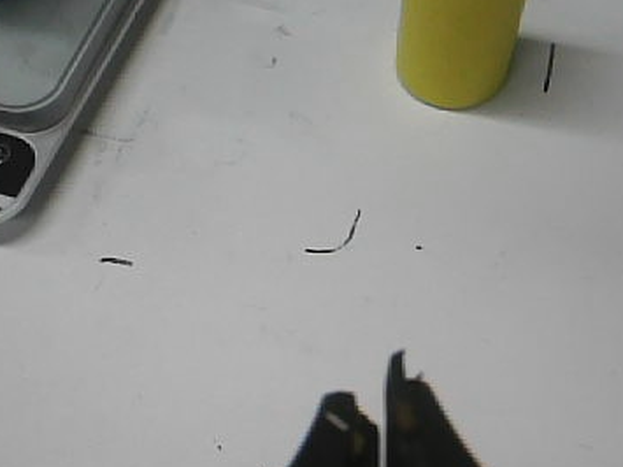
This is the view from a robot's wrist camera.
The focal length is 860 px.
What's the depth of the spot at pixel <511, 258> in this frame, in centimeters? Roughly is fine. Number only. 43
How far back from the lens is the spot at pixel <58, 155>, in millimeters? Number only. 458
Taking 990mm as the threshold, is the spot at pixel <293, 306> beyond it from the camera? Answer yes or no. No
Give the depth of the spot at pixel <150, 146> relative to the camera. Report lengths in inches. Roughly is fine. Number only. 18
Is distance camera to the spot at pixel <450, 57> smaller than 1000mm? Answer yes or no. Yes
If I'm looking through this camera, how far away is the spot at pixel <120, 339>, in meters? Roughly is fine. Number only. 0.41
